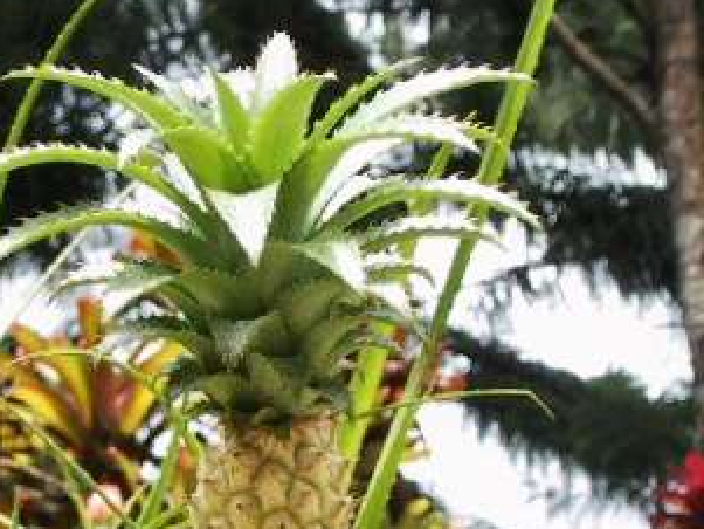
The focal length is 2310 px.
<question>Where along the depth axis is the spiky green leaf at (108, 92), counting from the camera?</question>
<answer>107.4 centimeters.</answer>
